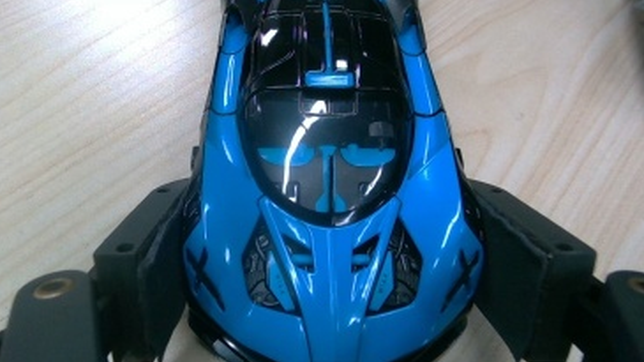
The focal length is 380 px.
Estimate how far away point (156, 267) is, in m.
0.068
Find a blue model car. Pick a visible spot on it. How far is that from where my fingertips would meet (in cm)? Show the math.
Where the fingertips would meet: pixel (320, 205), depth ≈ 11.4 cm
Blue model car: pixel (332, 232), depth ≈ 7.1 cm
Forward = object depth - fingertip depth = 7.1 - 11.4 = -4.3 cm
Right of the fingertips ≈ -0.1 cm
Down from the fingertips ≈ 0.2 cm
Total distance = sqrt(forward^2 + right^2 + down^2) = sqrt((-4.3)^2 + (-0.1)^2 + 0.2^2) = 4.3 cm
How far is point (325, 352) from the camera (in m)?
0.068
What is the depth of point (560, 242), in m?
0.064
